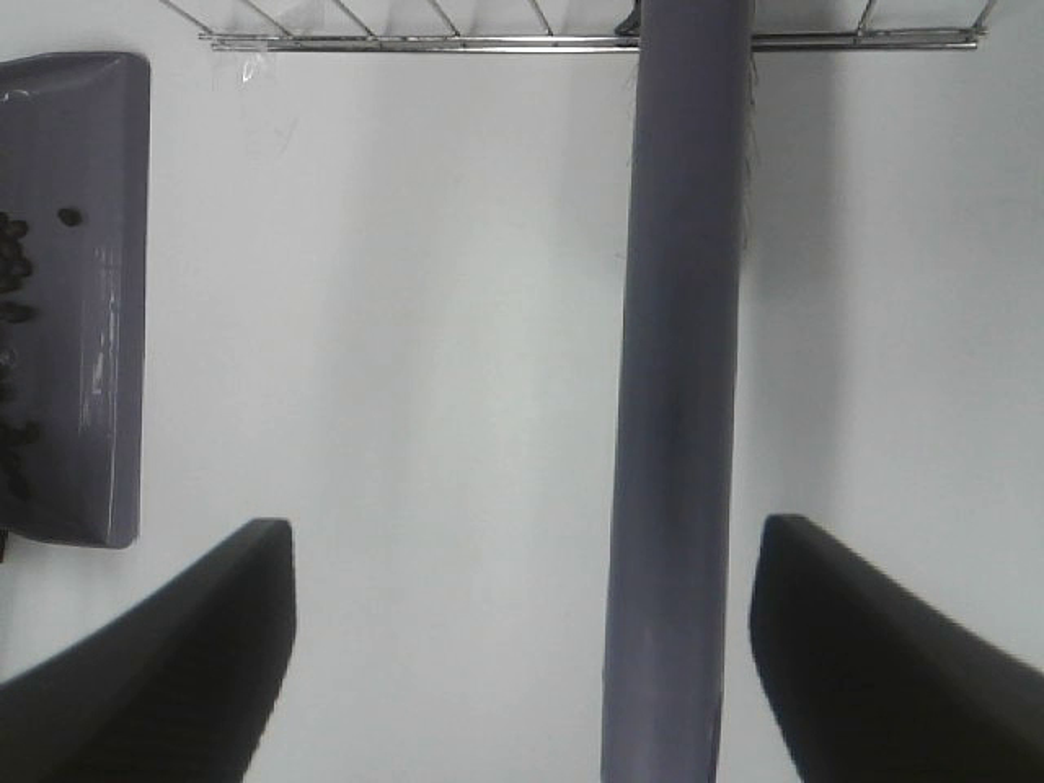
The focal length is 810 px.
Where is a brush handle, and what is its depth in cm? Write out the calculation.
Location: (679, 408)
Endpoints: (621, 389), (735, 394)
Size in pixels = √((735 - 621)² + (394 - 389)²) = 114 px
Physical size ≈ 2.8 cm
Depth = focal length × physical size / size in pixels = 810 × 2.8 / 114 = 19.9 cm
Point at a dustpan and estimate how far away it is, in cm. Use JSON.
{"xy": [84, 243], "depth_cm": 37.6}
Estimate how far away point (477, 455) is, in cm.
33.5
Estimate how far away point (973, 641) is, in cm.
8.4
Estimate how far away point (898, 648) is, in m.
0.082
